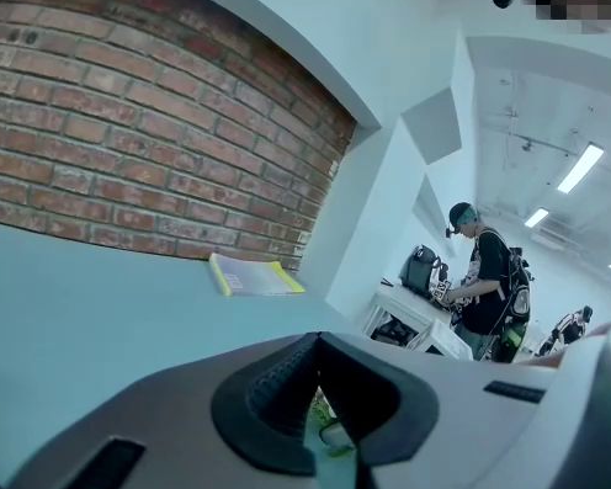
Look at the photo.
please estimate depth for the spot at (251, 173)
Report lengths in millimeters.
About 533 mm
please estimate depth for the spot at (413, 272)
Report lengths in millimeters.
About 1748 mm
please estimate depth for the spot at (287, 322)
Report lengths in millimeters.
About 424 mm
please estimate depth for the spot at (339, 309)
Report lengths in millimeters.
About 779 mm
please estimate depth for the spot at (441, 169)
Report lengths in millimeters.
About 1081 mm
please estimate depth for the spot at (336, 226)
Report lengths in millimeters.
About 695 mm
